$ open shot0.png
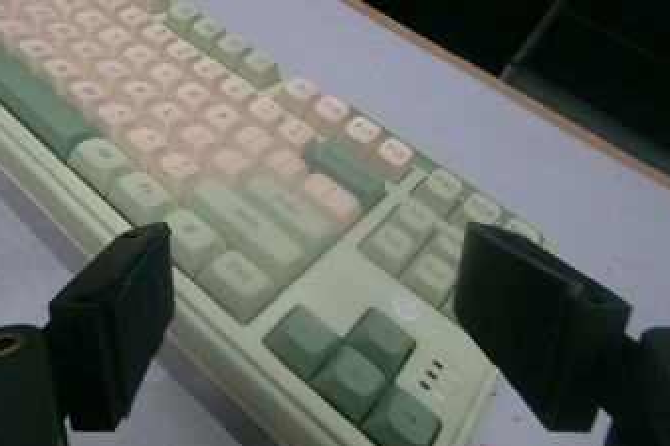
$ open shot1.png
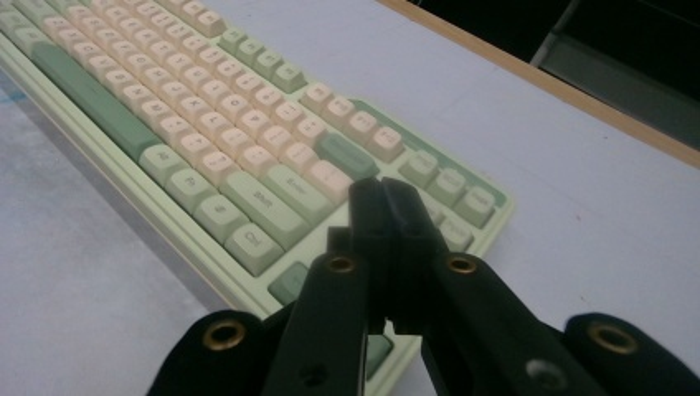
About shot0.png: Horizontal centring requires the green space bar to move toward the right.
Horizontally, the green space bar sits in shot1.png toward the left.
